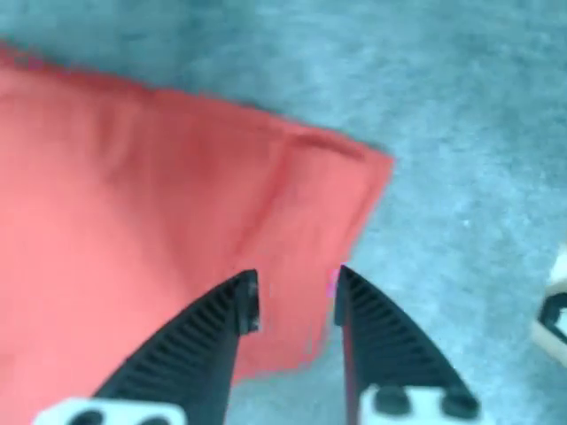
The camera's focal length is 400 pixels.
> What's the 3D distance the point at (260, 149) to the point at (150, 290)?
8.6 centimeters
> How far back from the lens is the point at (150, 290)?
19.1 centimeters
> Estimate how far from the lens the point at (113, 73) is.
17.1 centimeters
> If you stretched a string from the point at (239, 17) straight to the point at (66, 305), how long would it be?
16.3 centimeters
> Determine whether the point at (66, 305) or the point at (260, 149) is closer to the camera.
the point at (260, 149)
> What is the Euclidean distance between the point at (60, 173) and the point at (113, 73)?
5.3 centimeters
